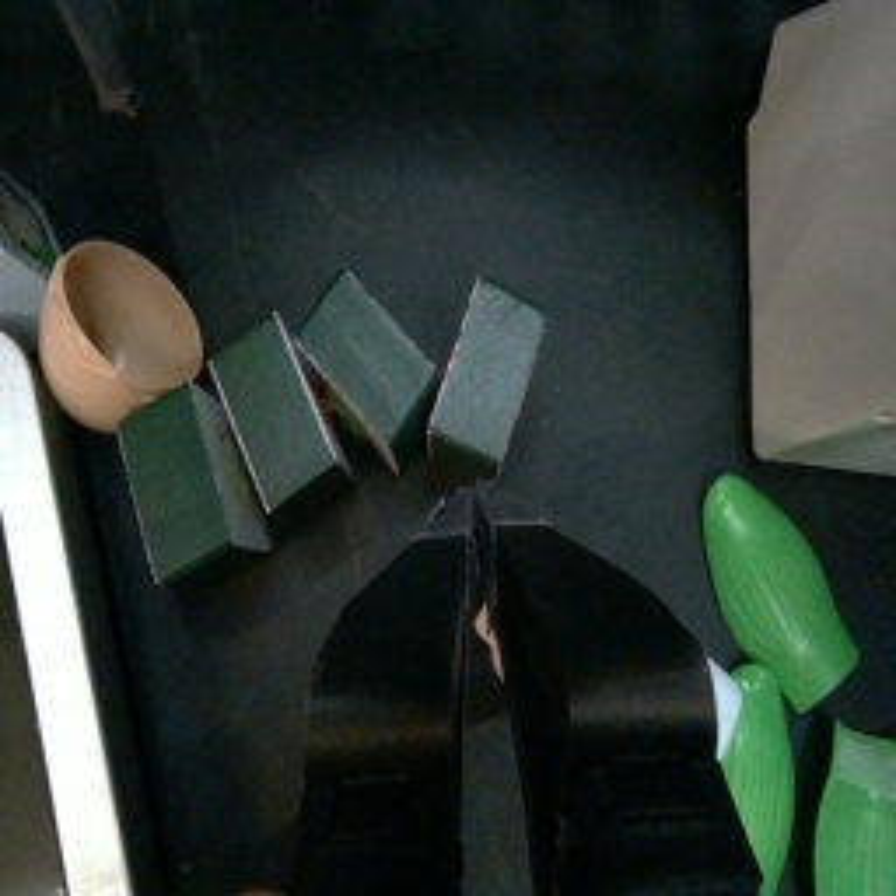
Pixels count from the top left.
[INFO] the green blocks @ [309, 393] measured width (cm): 2.2
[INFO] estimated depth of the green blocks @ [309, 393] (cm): 14.6
